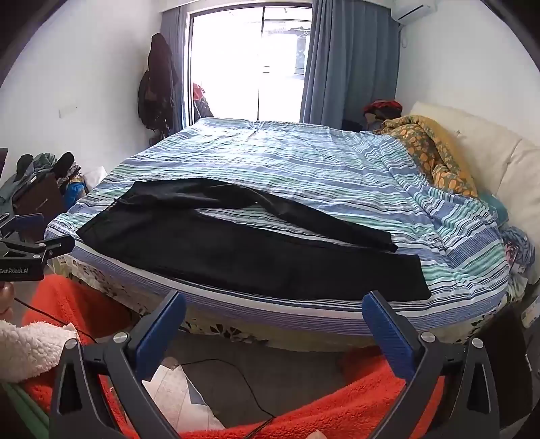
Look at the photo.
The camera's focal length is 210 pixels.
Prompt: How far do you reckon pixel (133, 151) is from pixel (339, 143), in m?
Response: 2.510 metres

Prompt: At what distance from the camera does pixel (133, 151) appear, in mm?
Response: 2175 millimetres

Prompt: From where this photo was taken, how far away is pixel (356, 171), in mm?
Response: 882 millimetres

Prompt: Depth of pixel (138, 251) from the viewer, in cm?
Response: 39.8 centimetres

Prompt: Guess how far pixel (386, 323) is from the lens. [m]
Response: 0.085 metres

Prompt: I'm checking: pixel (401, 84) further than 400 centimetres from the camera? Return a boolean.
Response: False

